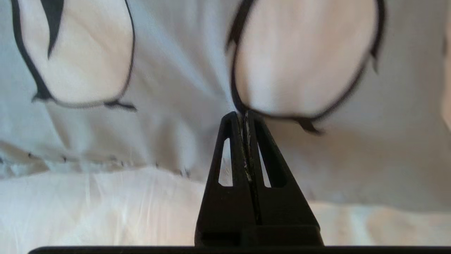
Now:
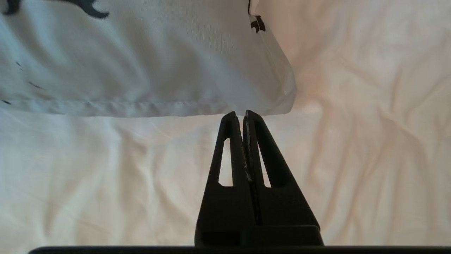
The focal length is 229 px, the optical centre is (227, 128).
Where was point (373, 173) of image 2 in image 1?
out of view
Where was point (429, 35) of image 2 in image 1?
out of view
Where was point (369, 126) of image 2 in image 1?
out of view
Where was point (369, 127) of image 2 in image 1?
out of view
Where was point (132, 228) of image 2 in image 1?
out of view
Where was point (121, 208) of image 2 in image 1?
out of view
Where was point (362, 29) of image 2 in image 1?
out of view
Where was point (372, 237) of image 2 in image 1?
out of view
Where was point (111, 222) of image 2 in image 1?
out of view
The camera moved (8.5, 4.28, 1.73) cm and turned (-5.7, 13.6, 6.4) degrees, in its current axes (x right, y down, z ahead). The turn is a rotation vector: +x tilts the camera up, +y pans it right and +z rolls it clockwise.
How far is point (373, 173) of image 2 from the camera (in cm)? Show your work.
Match in image 1: out of view, so can't triangulate
Estimated depth ≈ 23.1 cm
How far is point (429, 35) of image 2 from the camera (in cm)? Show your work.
Match in image 1: out of view, so can't triangulate
Estimated depth ≈ 24.2 cm
